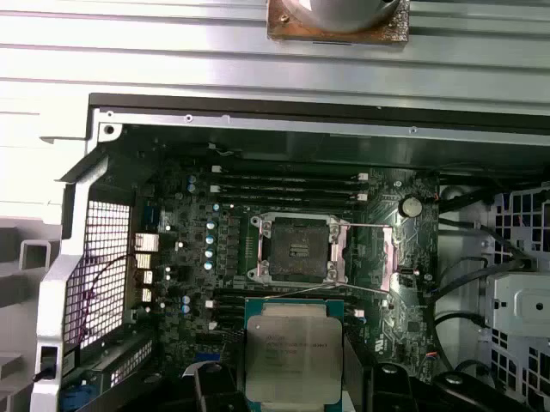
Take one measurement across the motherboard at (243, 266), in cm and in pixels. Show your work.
Actual size ≈ 30.6 cm
Edge pixels: (138, 264), (434, 270)
Size in the image = √((434 − 138)² + (270 − 264)²) = 296 px
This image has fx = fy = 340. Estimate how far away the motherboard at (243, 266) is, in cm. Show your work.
Depth = focal length × actual size / size in the image = 340 × 30.6 / 296 = 35.1 cm
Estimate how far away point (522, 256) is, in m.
0.318
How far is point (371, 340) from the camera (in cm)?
35.8
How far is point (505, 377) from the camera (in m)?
0.333
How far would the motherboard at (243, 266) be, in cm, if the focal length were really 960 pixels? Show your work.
Depth = focal length × actual size / size in the image = 960 × 30.6 / 296 = 99.2 cm
